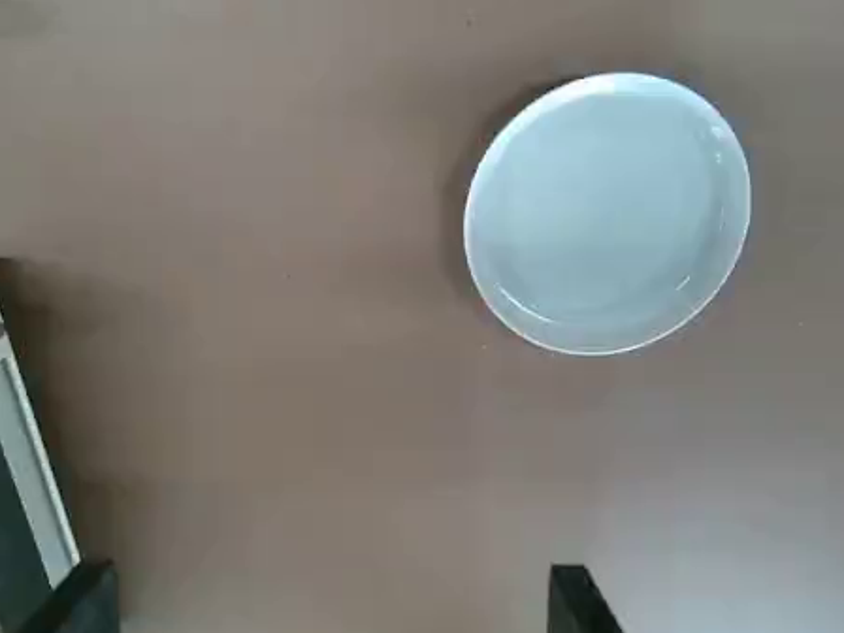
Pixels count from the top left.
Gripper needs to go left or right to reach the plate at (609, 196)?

Right

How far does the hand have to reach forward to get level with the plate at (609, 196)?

34.1 centimeters

